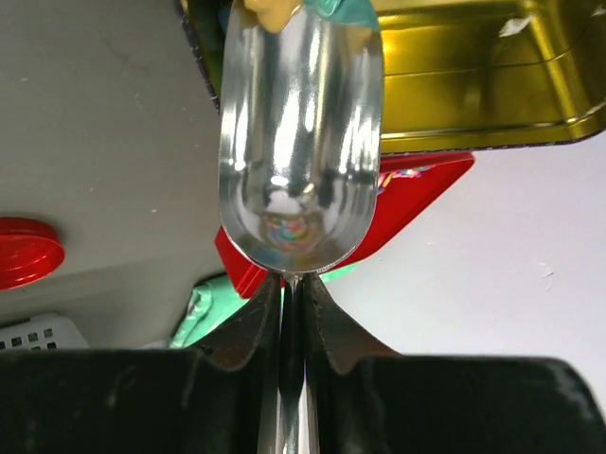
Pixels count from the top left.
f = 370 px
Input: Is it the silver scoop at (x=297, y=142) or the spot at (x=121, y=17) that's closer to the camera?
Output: Closer: the silver scoop at (x=297, y=142)
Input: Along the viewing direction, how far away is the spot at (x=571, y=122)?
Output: The depth is 17.0 cm.
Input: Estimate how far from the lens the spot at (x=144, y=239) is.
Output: About 29.3 cm.
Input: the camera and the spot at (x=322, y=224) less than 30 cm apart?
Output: Yes.
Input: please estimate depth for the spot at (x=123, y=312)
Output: That's 39.7 cm.
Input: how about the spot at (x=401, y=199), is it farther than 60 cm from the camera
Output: No.
